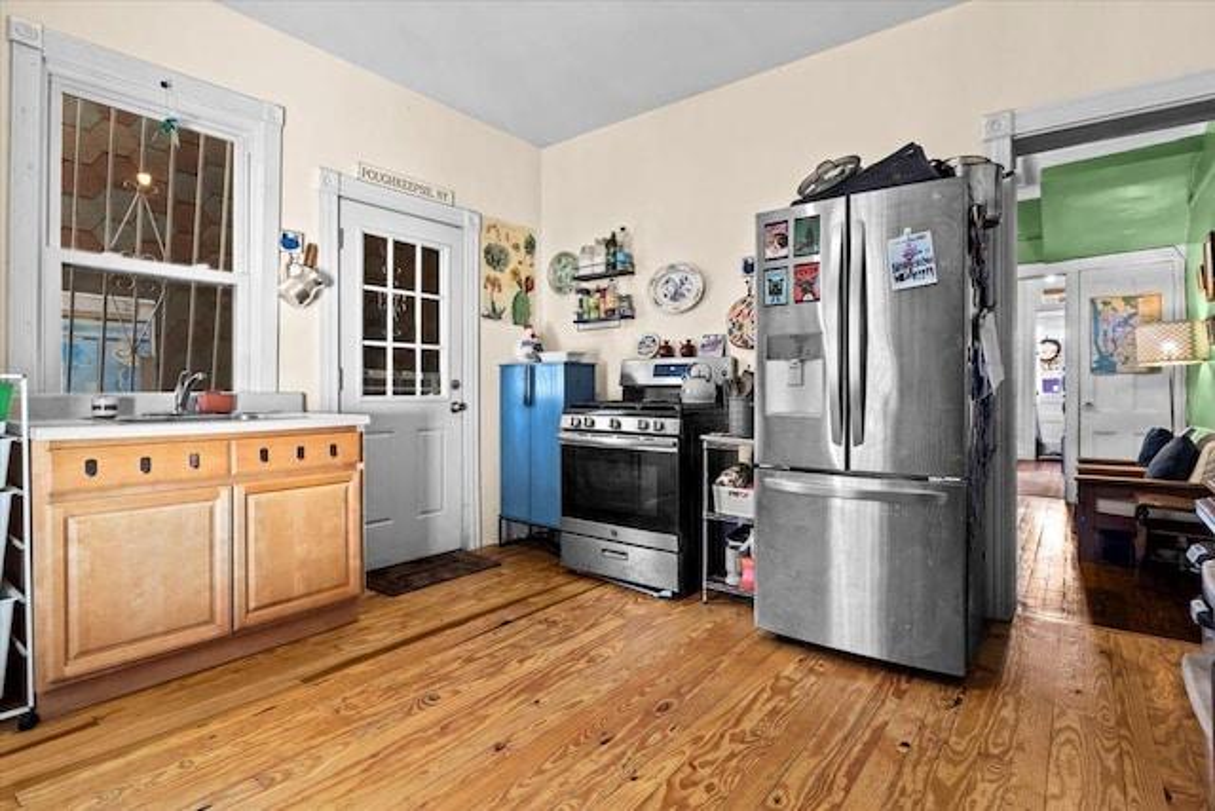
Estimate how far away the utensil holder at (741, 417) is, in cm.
300.4
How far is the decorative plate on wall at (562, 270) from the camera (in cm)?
435.9
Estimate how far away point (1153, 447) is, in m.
4.449
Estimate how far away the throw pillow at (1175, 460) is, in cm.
379.3
